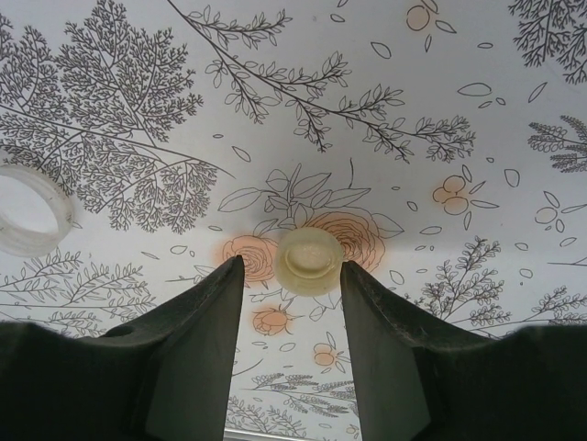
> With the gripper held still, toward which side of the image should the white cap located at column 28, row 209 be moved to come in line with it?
right
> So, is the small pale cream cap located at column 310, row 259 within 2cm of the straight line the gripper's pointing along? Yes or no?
yes
